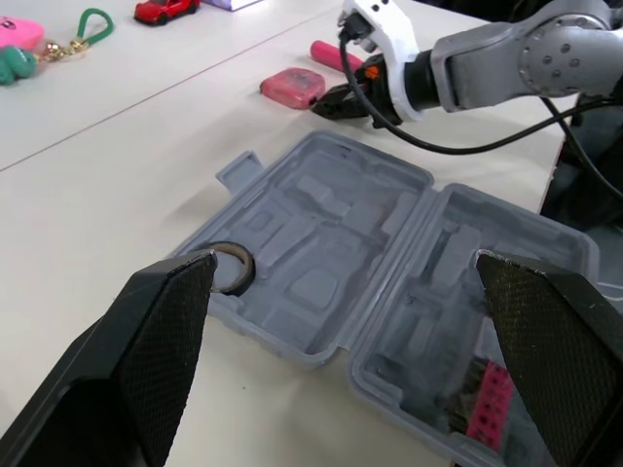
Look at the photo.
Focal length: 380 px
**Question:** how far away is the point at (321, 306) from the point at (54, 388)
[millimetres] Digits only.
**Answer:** 193

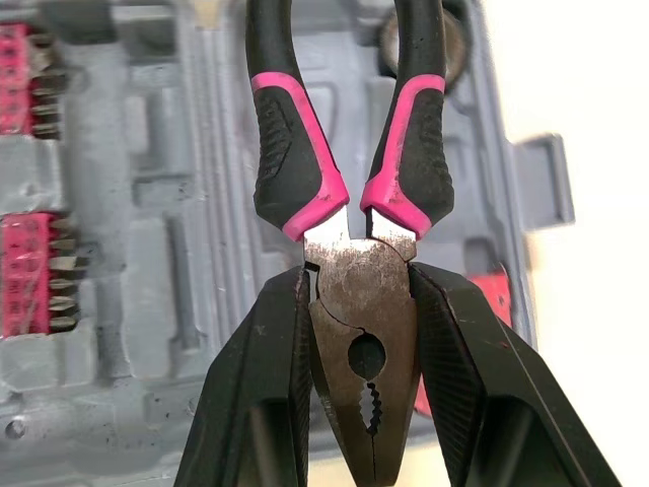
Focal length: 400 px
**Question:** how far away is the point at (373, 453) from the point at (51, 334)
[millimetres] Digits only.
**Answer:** 137

